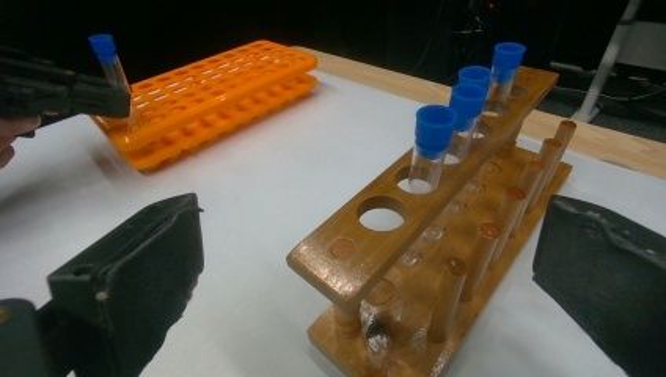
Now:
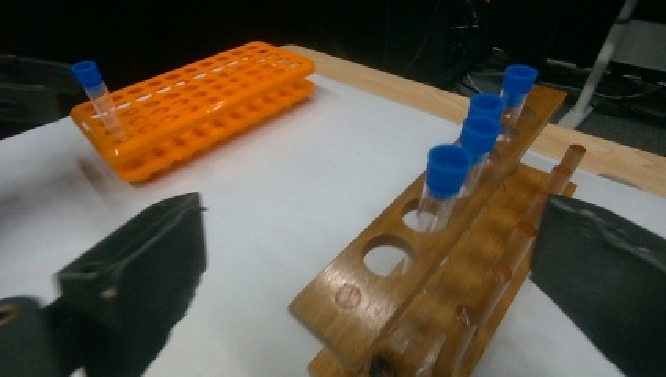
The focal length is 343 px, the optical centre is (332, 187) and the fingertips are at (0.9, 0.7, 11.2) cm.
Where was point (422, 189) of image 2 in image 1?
[412, 156]
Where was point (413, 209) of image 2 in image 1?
[406, 177]
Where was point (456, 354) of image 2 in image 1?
[448, 309]
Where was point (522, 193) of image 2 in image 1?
[518, 174]
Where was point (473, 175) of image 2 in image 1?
[463, 143]
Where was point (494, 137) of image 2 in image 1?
[480, 101]
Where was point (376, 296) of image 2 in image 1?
[368, 246]
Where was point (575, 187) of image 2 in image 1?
[571, 168]
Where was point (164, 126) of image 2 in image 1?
[172, 116]
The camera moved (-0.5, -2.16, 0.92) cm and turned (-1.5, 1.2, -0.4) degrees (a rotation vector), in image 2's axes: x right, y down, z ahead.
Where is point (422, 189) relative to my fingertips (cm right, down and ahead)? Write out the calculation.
Same point in image 1: (412, 156)
Lens distortion: small
Without the rotation = (412, 156) rotated by (1.5, -1.2, 0.4) degrees = (405, 148)
Disparity in y = 148 − 189 = -41 px
Pixels from centre = 148 − 187 = -39 px
Depth = (focal length × move down − pixels from centre × move ahead) / disparity = (343 × (-2.16) − (-39) × 0.92) / (-41) = (-740.88 − (-35.88)) / (-41) = -705 / (-41) = 17.2 cm
Right of the camera = (x − centre x) × depth / focal length = (422 − 332) × 17.2 / 343 = 4.5 cm
Down from the camera = (y − centre y) × depth / focal length = (189 − 187) × 17.2 / 343 = 0.1 cm
Offset = (right, down, depth) − fingertips = (4.5, 0.1, 17.2) − (0.9, 0.7, 11.2) = (3.6, -0.6, 6.0) cm
Between the fingers? no
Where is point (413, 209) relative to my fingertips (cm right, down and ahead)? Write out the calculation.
Same point in image 1: (406, 177)
Lens distortion: small
Without the rotation = (406, 177) rotated by (1.5, -1.2, 0.4) degrees = (399, 169)
Disparity in y = 169 − 209 = -40 px
Pixels from centre = 169 − 187 = -18 px
Depth = (focal length × move down − pixels from centre × move ahead) / disparity = (343 × (-2.16) − (-18) × 0.92) / (-40) = (-740.88 − (-16.56)) / (-40) = -724.32 / (-40) = 18.1 cm
Right of the camera = (x − centre x) × depth / focal length = (413 − 332) × 18.1 / 343 = 4.3 cm
Down from the camera = (y − centre y) × depth / focal length = (209 − 187) × 18.1 / 343 = 1.2 cm
Offset = (right, down, depth) − fingertips = (4.3, 1.2, 18.1) − (0.9, 0.7, 11.2) = (3.4, 0.5, 6.9) cm
Between the fingers? no
